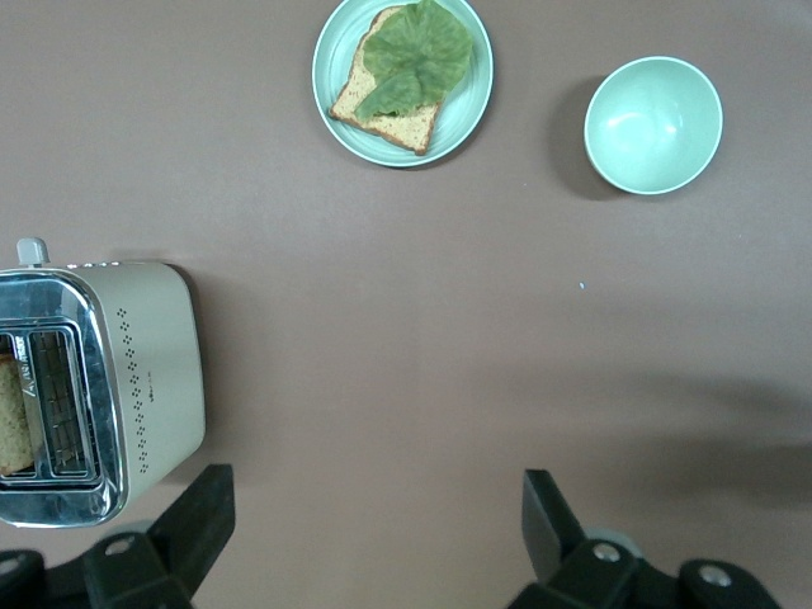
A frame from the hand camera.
> How much should the hand move in the plane at right angles to the fingers to point right at the toaster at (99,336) in centimetres? Return JSON. Use signs: + is right and up.
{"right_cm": -27.4, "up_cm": 1.3}
> Report the distance the toaster lies ahead of the fingertips along the gripper's heading. Answer in centimetres. Return JSON.
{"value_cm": 28.4}
